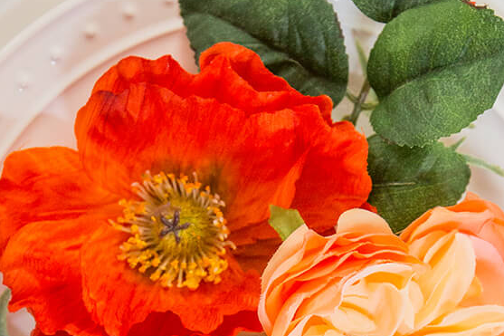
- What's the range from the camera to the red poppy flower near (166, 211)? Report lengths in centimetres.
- approx. 32.3 centimetres
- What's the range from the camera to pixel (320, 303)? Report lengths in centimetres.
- approx. 28.0 centimetres
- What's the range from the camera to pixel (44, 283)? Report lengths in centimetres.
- approx. 31.4 centimetres
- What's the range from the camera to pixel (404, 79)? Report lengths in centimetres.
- approx. 35.3 centimetres
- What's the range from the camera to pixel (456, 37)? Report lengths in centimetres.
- approx. 34.3 centimetres
